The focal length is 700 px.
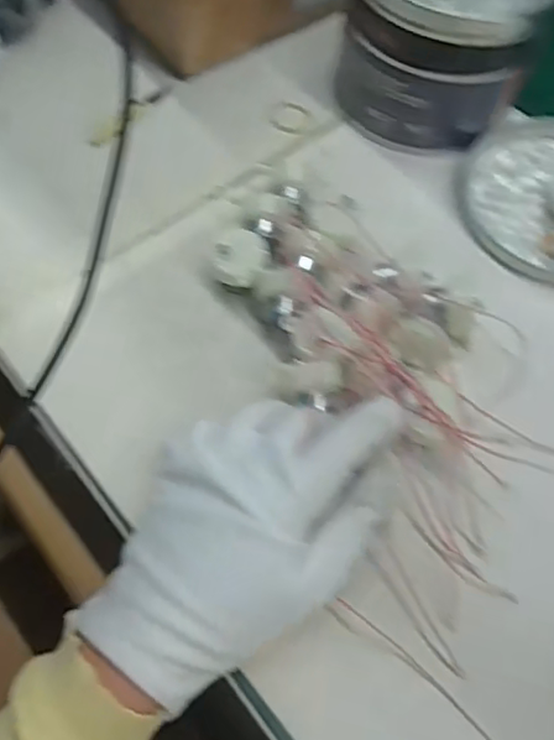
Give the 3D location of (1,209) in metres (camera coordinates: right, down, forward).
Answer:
(-0.180, -0.105, 0.440)

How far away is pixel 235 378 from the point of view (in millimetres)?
384

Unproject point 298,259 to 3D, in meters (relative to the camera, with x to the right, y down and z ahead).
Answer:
(0.011, -0.064, 0.402)

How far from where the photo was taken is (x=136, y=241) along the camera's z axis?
420mm

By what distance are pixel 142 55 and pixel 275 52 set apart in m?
0.10

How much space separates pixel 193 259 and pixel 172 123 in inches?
4.77

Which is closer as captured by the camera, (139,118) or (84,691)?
(84,691)

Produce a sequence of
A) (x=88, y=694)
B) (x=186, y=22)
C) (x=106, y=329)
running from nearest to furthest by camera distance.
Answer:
(x=88, y=694) → (x=106, y=329) → (x=186, y=22)

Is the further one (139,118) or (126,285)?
(139,118)

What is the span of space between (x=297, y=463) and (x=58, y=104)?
1.040ft

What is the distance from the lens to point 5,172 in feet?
1.48

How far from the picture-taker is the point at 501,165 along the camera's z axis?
1.564ft

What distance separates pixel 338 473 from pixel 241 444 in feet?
0.15

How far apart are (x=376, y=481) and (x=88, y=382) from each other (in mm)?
161

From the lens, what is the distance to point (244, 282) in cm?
39.1

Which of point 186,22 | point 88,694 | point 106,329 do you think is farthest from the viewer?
point 186,22

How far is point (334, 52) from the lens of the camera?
19.44 inches

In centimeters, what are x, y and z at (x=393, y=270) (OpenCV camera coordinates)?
(6.3, -5.6, 39.3)

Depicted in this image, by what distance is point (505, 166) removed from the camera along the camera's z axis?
477 millimetres

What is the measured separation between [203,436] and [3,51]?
0.33 metres

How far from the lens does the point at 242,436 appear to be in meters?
0.33

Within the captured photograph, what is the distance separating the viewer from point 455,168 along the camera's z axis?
0.46 m
